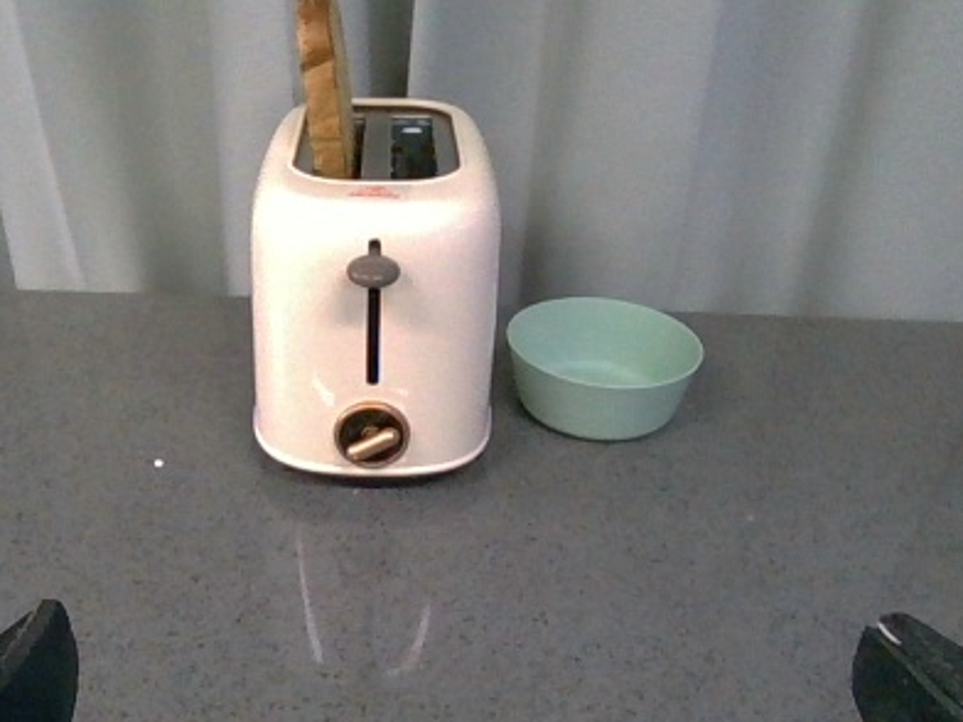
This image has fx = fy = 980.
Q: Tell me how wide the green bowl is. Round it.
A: 12 cm
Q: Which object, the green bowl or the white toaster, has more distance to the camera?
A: the green bowl
